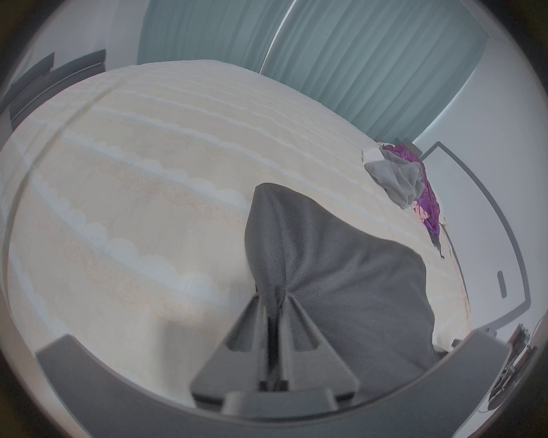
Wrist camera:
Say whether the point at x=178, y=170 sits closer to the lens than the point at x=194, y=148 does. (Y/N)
Y
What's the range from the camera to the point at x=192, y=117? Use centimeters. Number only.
17.3
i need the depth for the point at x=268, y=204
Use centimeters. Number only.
12.7
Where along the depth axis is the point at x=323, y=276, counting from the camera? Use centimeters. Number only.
11.9
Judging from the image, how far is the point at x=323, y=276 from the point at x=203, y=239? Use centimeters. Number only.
10.1
